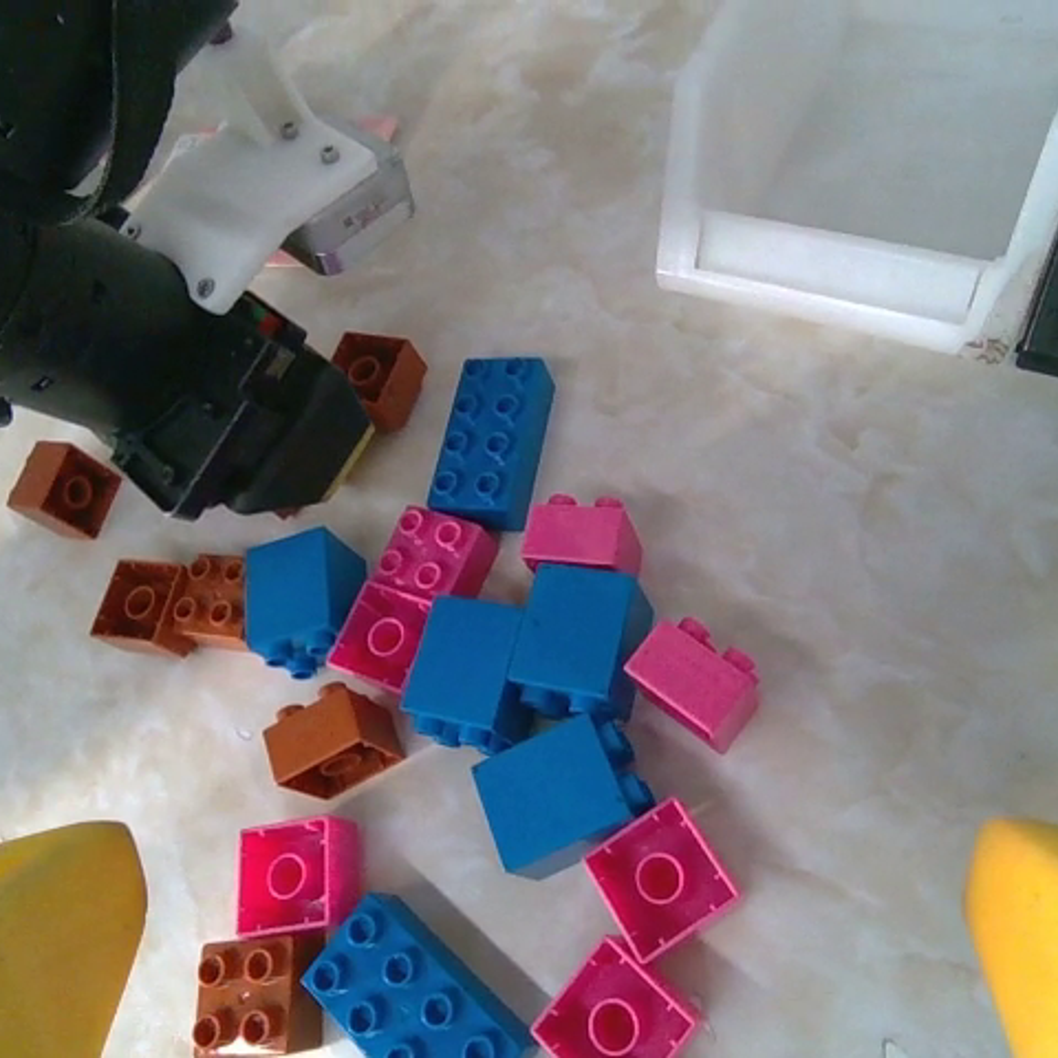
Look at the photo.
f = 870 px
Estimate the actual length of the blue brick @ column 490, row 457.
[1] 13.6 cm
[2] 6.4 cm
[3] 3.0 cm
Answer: 2
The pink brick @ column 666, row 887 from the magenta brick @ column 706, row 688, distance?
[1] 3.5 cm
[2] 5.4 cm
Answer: 2
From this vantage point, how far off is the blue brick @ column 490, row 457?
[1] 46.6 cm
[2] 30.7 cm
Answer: 2
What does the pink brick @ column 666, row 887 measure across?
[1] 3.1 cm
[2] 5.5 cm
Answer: 1
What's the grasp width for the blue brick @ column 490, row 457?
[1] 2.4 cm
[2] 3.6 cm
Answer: 2
